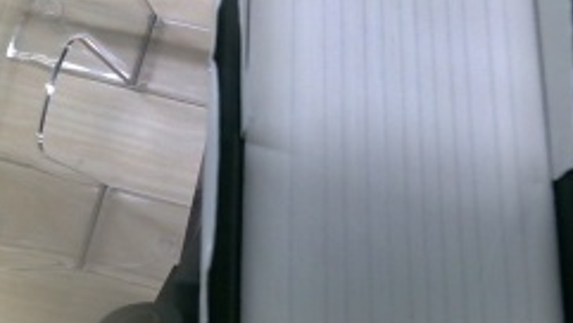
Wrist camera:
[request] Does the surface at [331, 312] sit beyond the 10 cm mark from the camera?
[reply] No.
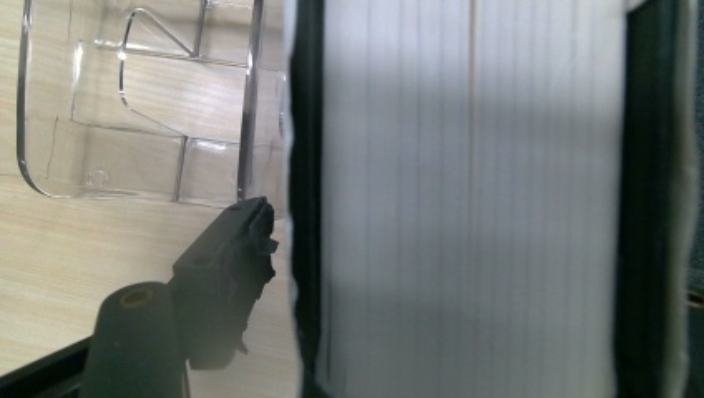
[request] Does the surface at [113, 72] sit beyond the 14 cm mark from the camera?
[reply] Yes.
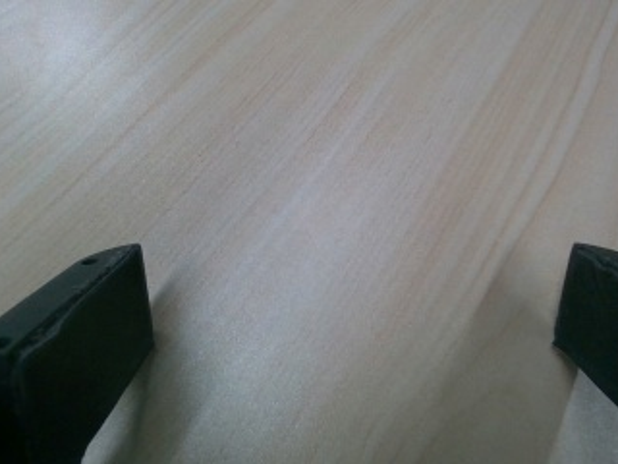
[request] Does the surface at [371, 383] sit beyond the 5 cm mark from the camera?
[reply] Yes.
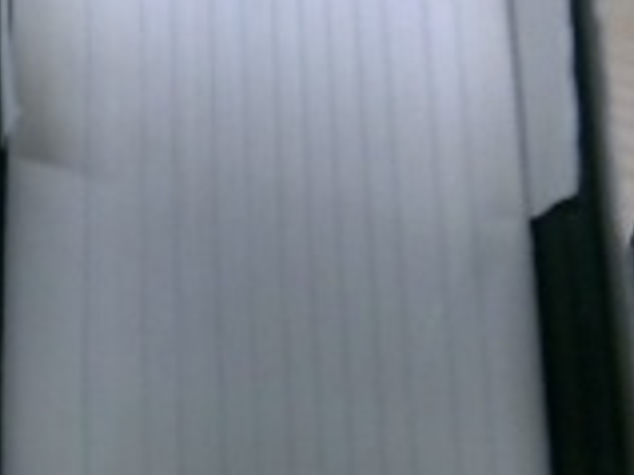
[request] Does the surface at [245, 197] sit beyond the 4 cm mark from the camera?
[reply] Yes.
